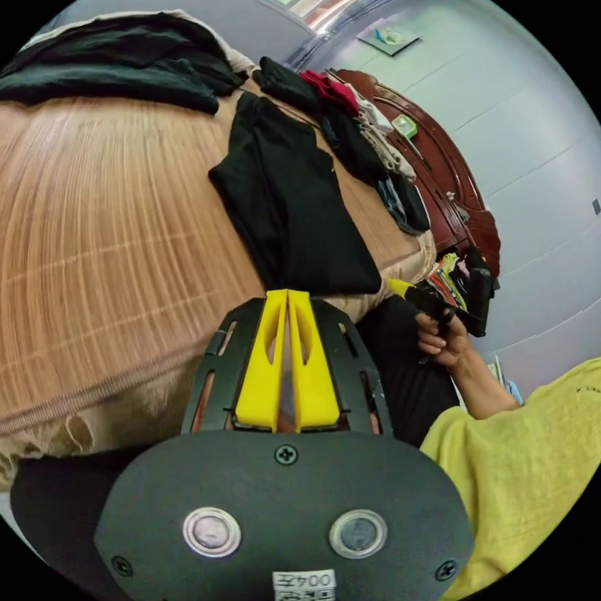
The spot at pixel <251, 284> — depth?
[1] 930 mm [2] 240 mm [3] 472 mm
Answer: [2] 240 mm
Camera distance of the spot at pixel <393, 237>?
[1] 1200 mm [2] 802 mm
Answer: [2] 802 mm
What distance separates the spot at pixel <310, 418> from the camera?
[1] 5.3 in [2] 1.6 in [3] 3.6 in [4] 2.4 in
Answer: [4] 2.4 in
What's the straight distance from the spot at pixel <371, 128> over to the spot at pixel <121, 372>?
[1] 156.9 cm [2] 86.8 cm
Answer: [1] 156.9 cm
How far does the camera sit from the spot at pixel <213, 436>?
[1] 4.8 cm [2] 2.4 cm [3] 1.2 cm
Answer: [1] 4.8 cm
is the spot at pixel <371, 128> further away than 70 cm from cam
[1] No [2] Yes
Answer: [2] Yes
